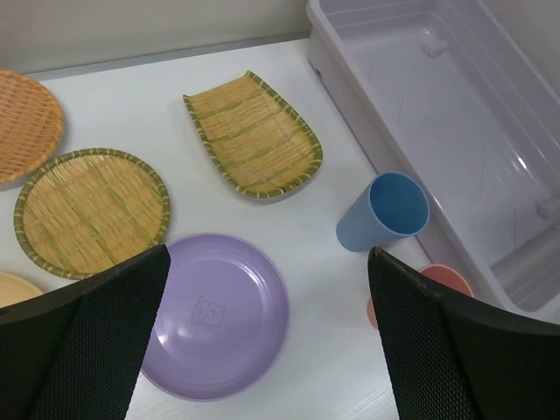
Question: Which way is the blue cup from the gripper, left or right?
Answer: Right

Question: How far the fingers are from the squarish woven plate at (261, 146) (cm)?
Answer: 41.4 centimetres

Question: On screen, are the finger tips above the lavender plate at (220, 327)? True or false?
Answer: True

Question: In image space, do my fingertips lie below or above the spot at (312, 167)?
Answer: Below

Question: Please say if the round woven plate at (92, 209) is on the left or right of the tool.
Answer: Left

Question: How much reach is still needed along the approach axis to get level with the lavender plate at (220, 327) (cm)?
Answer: 8.2 centimetres

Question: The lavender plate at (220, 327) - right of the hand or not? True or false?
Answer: False

